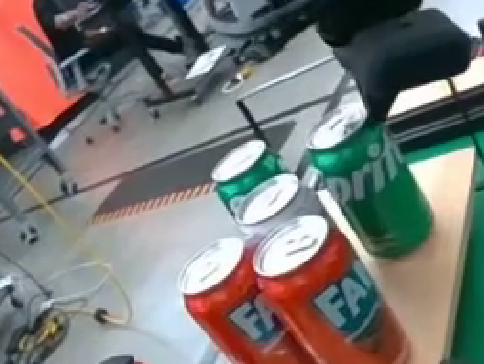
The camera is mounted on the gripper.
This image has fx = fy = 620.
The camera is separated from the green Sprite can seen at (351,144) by 466 mm.
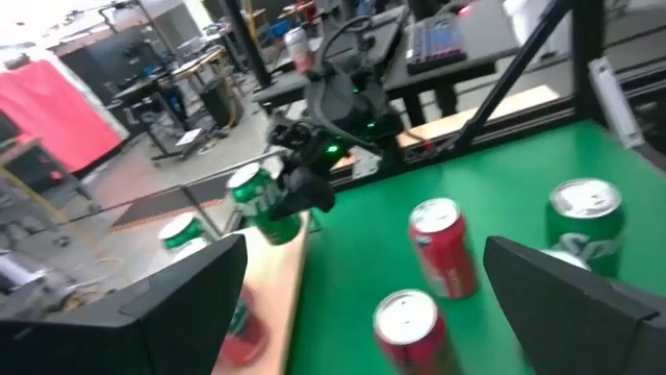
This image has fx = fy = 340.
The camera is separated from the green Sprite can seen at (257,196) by 464 mm.
